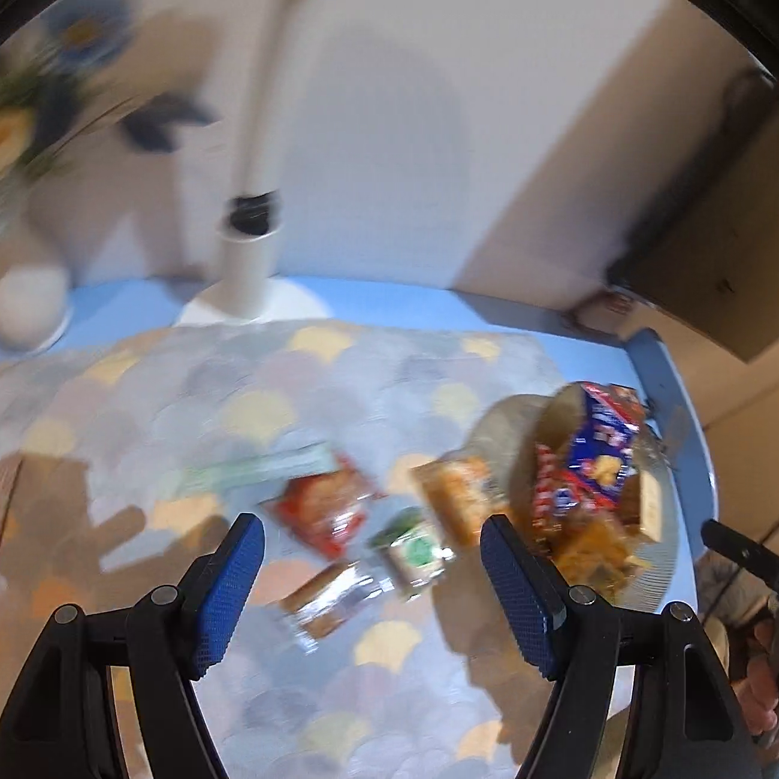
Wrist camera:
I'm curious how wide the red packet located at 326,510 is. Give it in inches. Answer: 2.7
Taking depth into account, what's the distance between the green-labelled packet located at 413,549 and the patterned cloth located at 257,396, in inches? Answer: 6.9
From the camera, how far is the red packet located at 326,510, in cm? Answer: 26.3
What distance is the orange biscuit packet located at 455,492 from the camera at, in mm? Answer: 293
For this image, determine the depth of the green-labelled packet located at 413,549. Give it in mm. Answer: 277
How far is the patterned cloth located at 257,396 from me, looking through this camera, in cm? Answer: 29.1
